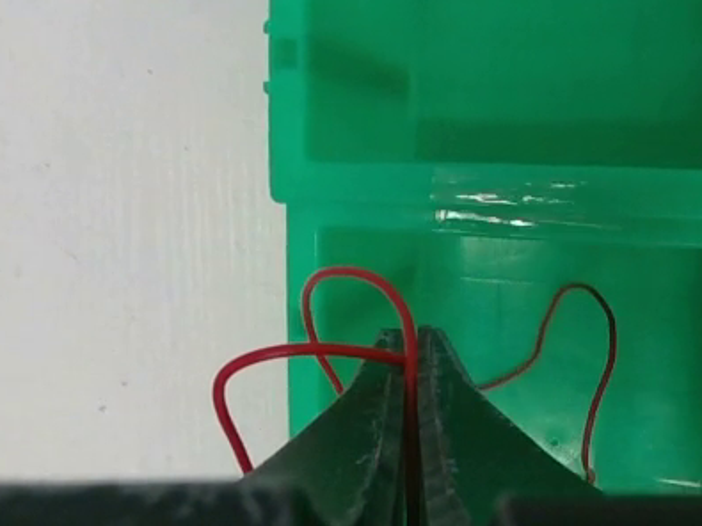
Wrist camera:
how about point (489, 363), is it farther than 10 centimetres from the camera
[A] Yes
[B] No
[A] Yes
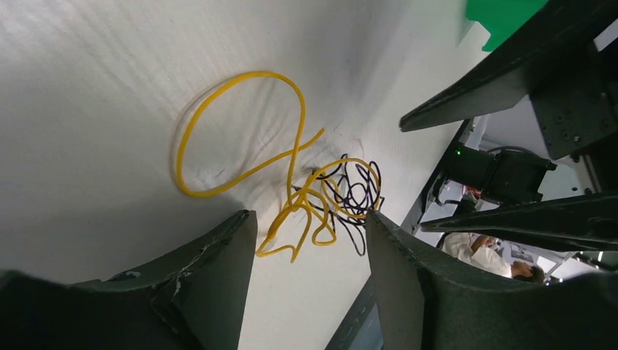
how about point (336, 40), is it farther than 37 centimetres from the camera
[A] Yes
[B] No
[B] No
